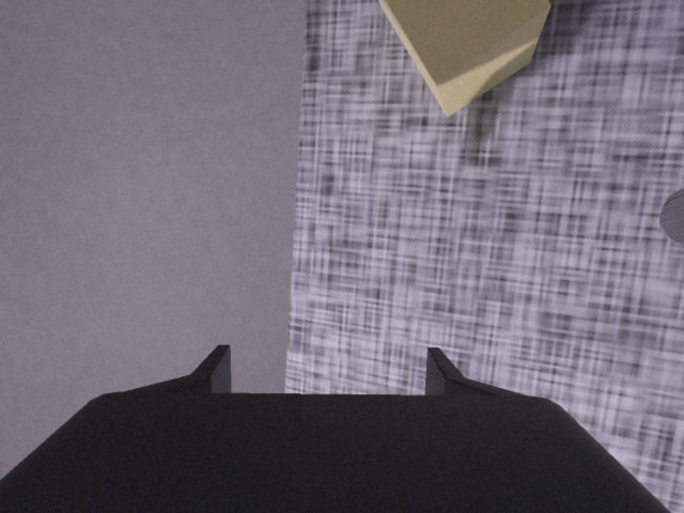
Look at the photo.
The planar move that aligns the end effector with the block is 4.6 cm right and 11.1 cm up.
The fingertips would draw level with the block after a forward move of 1.2 cm.
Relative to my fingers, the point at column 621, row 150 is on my right.
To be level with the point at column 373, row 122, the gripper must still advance 7.7 cm.
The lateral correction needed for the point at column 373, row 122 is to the right.
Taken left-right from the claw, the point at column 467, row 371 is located 6.7 cm right.
